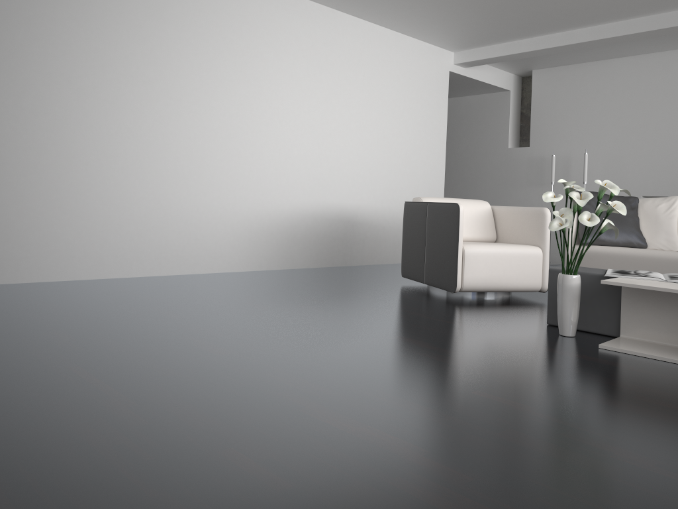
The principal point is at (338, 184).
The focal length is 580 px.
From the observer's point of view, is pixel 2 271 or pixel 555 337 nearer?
pixel 555 337

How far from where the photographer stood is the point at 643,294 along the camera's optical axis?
286cm

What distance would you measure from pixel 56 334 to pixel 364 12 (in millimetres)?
4250

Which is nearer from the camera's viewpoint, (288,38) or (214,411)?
(214,411)

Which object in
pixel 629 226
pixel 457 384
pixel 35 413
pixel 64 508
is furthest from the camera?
pixel 629 226

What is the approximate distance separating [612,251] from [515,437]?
3283mm

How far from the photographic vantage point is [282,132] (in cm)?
524

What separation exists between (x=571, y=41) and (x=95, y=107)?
4.58m

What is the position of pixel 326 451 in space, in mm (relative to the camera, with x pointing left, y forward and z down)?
(30, 1439, 659)

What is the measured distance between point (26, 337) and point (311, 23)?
387cm

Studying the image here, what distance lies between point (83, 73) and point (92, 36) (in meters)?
0.28

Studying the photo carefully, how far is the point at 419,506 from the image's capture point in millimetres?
1198

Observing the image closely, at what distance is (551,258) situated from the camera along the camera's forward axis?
7.36 meters

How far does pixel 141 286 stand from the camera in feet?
12.8

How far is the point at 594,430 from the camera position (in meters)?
1.67

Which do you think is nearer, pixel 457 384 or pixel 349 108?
pixel 457 384

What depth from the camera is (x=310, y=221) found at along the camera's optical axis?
548cm

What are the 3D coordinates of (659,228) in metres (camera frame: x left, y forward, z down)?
(-2.57, 4.68, 0.36)

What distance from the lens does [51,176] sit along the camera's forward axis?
3907 millimetres

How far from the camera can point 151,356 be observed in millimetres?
2207

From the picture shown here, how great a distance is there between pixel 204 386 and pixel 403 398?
2.11 ft

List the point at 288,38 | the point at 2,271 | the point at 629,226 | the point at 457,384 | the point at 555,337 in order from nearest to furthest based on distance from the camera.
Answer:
the point at 457,384, the point at 555,337, the point at 2,271, the point at 629,226, the point at 288,38

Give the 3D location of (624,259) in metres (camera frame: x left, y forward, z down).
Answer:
(-2.15, 4.38, 0.56)
